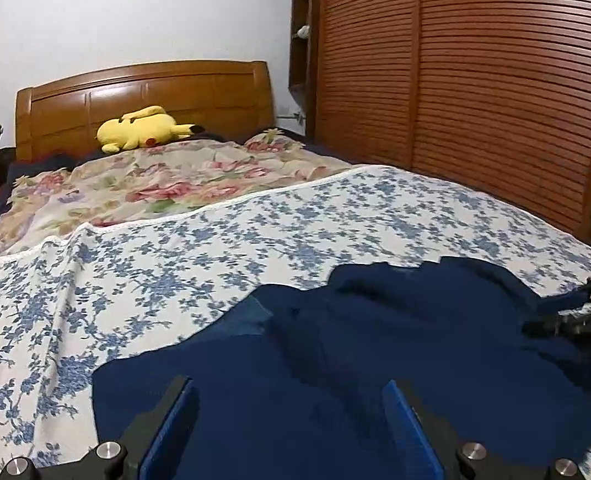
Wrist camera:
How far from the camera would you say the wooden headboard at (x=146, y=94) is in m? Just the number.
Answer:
1.52
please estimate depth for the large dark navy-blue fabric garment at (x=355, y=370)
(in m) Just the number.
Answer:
0.24
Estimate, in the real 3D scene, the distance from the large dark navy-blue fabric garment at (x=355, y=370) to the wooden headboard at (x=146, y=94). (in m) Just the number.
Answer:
1.74
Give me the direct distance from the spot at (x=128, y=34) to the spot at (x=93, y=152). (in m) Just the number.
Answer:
0.71
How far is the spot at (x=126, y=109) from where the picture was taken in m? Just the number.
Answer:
1.48
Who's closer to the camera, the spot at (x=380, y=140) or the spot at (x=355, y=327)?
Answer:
spot at (x=355, y=327)
